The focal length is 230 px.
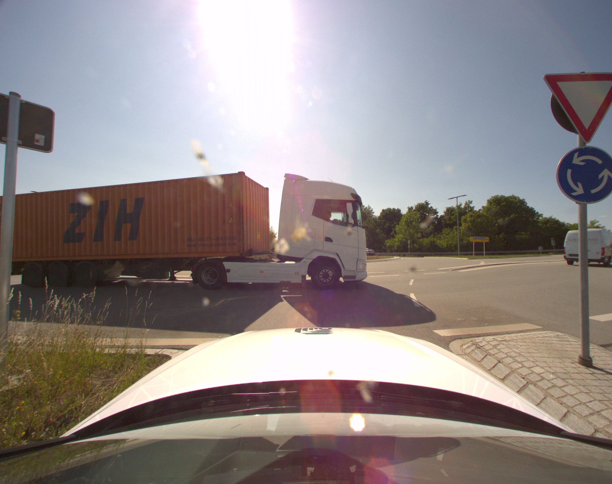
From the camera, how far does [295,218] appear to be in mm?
7790

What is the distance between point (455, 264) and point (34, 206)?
918 inches

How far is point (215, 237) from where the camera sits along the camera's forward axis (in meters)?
8.12

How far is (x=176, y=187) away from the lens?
8381 millimetres

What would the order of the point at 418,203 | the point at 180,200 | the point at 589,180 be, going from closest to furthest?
the point at 589,180, the point at 180,200, the point at 418,203

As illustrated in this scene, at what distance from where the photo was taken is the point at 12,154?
2344 mm

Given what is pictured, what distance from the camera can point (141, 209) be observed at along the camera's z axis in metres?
8.71

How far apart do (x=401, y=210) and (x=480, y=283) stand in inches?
2511

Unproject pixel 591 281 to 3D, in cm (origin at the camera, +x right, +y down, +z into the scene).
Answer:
(1059, 151, 862)

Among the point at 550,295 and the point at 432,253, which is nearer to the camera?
the point at 550,295

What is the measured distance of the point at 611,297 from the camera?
600 centimetres

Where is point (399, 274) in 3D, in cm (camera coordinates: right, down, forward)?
(433, 162, 1108)

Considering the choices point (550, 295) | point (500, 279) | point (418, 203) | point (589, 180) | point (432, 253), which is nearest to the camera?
point (589, 180)

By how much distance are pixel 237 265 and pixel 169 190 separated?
3.83 meters

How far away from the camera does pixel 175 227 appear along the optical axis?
27.5 ft

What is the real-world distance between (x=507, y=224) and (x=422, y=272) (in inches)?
2100

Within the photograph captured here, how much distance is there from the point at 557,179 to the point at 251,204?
28.0 ft

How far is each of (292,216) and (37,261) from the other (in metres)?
11.3

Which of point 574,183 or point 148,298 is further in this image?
point 148,298

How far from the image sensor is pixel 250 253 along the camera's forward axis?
8.59 meters

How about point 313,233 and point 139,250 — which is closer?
point 313,233

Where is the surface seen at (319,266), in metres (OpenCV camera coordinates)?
(0.30, 0.86, 7.66)

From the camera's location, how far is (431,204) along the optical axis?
6417cm
